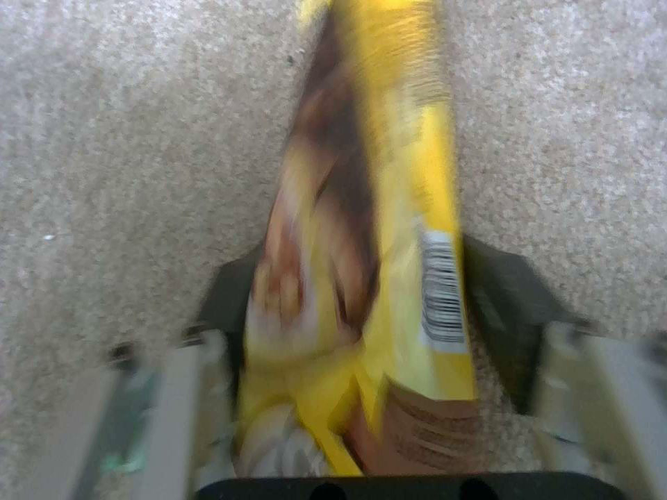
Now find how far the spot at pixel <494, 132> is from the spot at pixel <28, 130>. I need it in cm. 25.2
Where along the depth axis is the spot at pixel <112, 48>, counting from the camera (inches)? 7.9
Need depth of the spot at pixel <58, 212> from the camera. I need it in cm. 17.5
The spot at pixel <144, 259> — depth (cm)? 16.0
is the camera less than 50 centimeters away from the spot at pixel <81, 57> Yes.
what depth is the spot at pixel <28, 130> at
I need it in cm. 19.5
